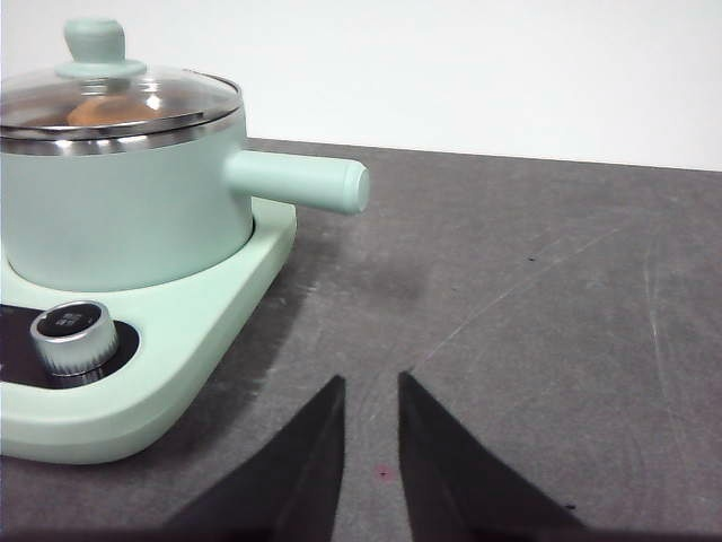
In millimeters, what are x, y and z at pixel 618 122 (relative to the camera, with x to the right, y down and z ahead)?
(322, -190, 663)

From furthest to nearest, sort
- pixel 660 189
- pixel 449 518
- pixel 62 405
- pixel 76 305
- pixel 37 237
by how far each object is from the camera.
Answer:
pixel 660 189
pixel 37 237
pixel 76 305
pixel 62 405
pixel 449 518

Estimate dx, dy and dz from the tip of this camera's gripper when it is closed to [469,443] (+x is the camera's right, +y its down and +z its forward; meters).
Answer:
(0.016, 0.000, -0.035)

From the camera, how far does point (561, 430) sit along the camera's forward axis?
0.926 ft

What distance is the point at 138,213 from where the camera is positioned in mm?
273

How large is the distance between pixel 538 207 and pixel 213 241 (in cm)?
37.2

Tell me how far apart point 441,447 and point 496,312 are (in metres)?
0.304

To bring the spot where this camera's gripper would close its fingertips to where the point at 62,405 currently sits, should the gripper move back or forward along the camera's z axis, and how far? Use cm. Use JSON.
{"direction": "forward", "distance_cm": 9.1}

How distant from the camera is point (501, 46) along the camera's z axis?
2.111ft

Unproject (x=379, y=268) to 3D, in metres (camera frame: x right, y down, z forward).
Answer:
(0.008, -0.001, 0.429)

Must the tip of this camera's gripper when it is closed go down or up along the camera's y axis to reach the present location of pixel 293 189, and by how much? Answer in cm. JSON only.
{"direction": "up", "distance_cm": 7.6}

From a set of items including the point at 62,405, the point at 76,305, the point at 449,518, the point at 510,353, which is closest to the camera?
the point at 449,518

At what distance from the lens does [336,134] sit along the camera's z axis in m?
0.728

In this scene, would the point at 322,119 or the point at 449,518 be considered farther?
the point at 322,119

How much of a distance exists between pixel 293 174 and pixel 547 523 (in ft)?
0.822

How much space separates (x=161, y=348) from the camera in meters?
0.249

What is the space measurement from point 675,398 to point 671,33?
0.497m

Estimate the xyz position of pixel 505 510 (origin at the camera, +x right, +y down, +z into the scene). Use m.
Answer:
(0.018, 0.033, 0.069)

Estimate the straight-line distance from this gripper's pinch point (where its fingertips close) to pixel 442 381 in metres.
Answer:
0.199

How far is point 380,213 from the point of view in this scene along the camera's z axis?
52.6 centimetres

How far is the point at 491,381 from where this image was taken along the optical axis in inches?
12.41

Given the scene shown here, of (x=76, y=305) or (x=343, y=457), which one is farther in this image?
(x=76, y=305)

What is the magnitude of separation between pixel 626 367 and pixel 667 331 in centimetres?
6.2

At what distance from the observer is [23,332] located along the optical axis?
9.93 inches

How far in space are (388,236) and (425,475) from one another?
0.397m

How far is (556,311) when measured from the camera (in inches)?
15.06

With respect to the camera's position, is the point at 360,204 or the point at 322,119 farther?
the point at 322,119
